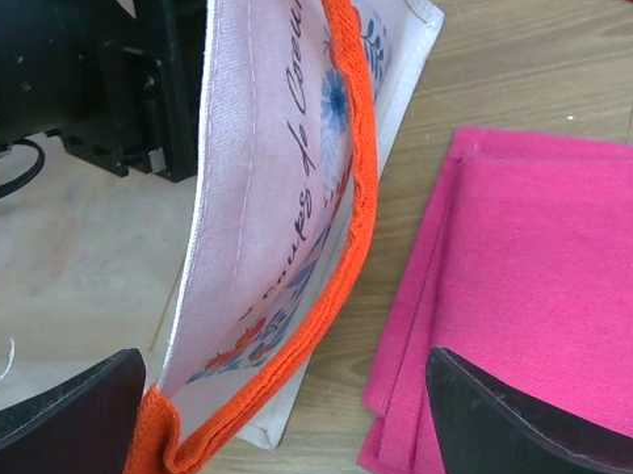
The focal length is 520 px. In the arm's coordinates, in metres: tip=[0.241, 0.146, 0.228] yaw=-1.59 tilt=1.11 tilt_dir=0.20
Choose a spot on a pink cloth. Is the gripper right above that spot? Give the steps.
Pink cloth: pixel (564, 271)
Spot straight below the gripper: (417, 379)
Gap right in the picture ≈ 0.087 m
Gap up in the picture ≈ 0.058 m
Picture right, in the arm's axes = (cos(yaw), sin(yaw)) = (cos(-1.59), sin(-1.59)) = (-0.019, -1.000)
Picture up, in the arm's axes = (-sin(yaw), cos(yaw)) = (1.000, -0.019)
Move = gap right · picture right + gap up · picture up = 0.087 · (-0.019, -1.000) + 0.058 · (1.000, -0.019) = (0.056, -0.088) m
Goal = tip + move = (0.241, 0.146) + (0.056, -0.088) = (0.297, 0.058) m
Distance to move = √(0.056² + (-0.088)²) = 0.104 m
Lined up (within 0.02 m)? 0.104 ≥ 0.02, so no
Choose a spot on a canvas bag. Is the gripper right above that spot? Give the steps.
Canvas bag: pixel (8, 294)
Spot straight below the gripper: (417, 379)
Gap right in the picture ≈ -0.212 m
Gap up in the picture ≈ 0.051 m
Picture right, in the arm's axes = (cos(yaw), sin(yaw)) = (cos(-1.59), sin(-1.59)) = (-0.019, -1.000)
Picture up, in the arm's axes = (-sin(yaw), cos(yaw)) = (1.000, -0.019)
Move = gap right · picture right + gap up · picture up = -0.212 · (-0.019, -1.000) + 0.051 · (1.000, -0.019) = (0.055, 0.211) m
Goal = tip + move = (0.241, 0.146) + (0.055, 0.211) = (0.296, 0.357) m
Distance to move = √(0.055² + 0.211²) = 0.218 m
Lined up (within 0.02 m)? 0.218 ≥ 0.02, so no
